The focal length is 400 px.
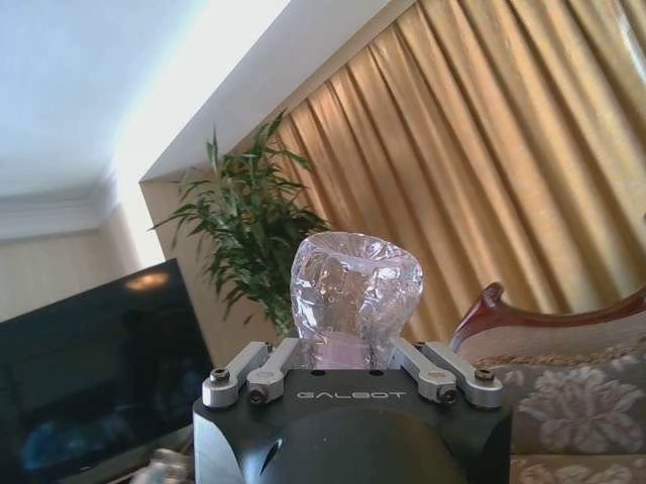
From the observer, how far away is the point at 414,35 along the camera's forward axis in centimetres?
211.5

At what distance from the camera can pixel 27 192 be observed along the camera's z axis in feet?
8.87

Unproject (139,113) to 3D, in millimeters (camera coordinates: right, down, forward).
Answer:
(-1074, -789, 2354)

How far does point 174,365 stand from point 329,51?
1957 millimetres

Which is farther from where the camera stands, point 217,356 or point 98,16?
point 217,356

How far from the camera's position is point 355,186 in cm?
249.9

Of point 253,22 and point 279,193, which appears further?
point 279,193

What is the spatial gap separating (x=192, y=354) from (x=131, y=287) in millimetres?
527

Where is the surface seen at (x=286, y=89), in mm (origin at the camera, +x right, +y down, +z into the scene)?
(-192, -915, 2316)

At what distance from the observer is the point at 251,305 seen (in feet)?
9.60

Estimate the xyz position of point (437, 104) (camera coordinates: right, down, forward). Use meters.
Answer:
(0.634, -0.750, 2.100)

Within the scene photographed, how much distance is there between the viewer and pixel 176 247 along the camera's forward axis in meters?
2.70

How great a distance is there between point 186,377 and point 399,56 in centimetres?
218.1

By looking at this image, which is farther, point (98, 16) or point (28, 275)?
point (28, 275)

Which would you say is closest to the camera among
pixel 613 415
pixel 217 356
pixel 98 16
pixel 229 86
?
pixel 613 415

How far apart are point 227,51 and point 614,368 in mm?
1955

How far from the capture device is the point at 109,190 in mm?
2952

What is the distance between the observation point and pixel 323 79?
2.49 metres

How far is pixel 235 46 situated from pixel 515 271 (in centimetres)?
174.7

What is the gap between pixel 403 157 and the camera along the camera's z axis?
227.0cm

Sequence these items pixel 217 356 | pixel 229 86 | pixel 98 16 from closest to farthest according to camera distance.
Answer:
pixel 98 16 → pixel 229 86 → pixel 217 356

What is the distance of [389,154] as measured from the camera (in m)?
2.32

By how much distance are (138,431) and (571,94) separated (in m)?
2.74
